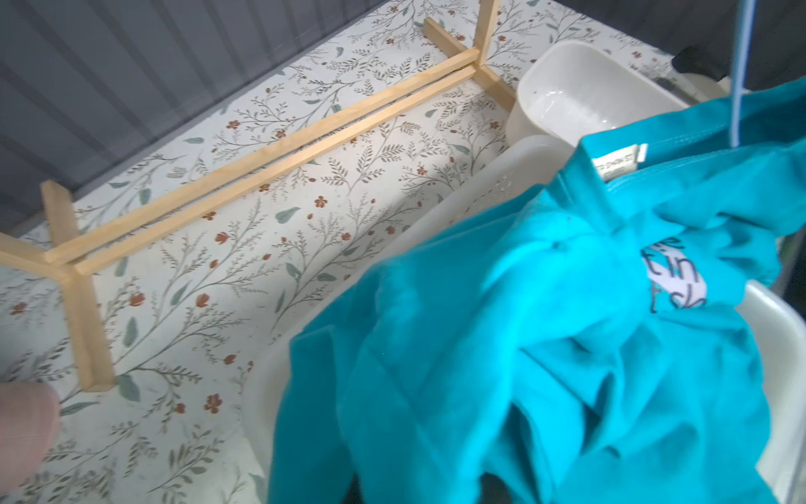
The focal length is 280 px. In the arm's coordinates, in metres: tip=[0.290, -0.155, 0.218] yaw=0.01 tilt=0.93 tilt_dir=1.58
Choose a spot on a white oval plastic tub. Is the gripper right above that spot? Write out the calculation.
White oval plastic tub: pixel (535, 158)
Spot straight below the gripper: (403, 405)
Error right in the picture ≈ 0.132 m
Error up in the picture ≈ 0.203 m
Picture right, in the arm's axes = (cos(yaw), sin(yaw)) = (cos(0.01), sin(0.01)) = (1.000, 0.010)
Picture up, in the arm's axes = (-sin(yaw), cos(yaw)) = (-0.010, 1.000)
Move = error right · picture right + error up · picture up = 0.132 · (1.000, 0.010) + 0.203 · (-0.010, 1.000) = (0.130, 0.204) m
Target = tip + move = (0.290, -0.155) + (0.130, 0.204) = (0.420, 0.049) m
Distance to move = √(0.130² + 0.204²) = 0.242 m
Lined up (within 0.02 m)? 0.242 ≥ 0.02, so no
